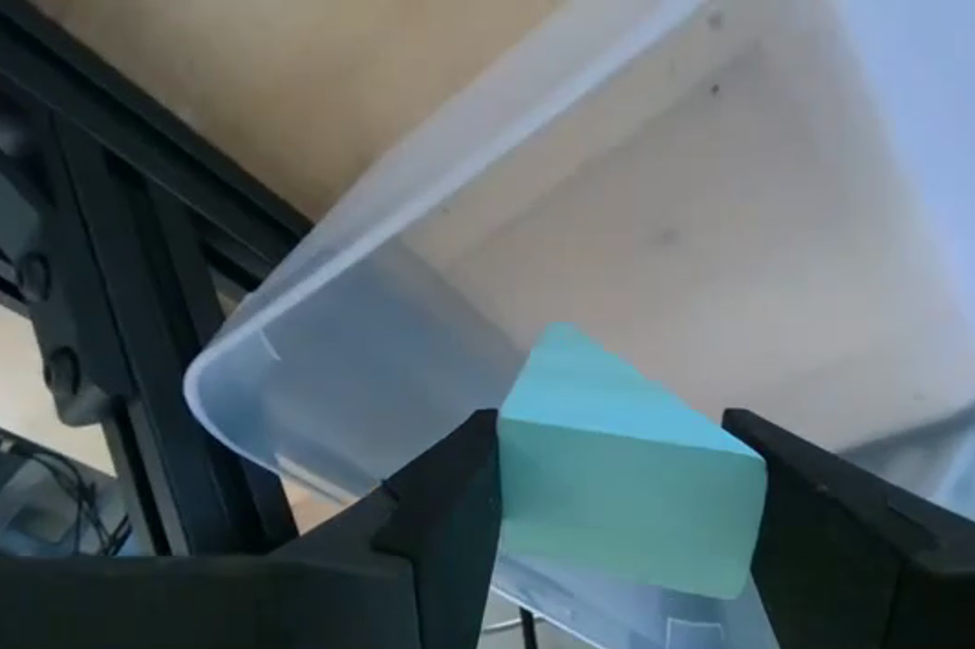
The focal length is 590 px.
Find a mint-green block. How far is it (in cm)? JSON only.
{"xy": [632, 485], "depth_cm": 8.8}
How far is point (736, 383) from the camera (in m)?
0.190
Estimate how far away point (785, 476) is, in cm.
7.7
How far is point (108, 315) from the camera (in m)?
0.106
